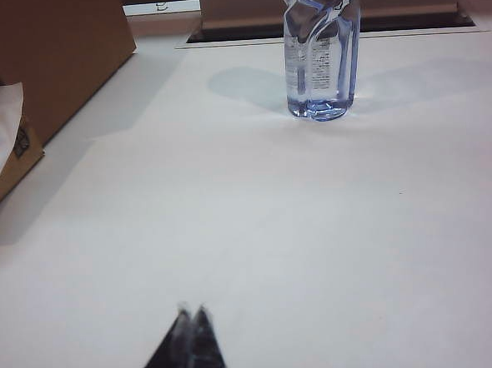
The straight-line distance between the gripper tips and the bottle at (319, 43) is 264 mm.
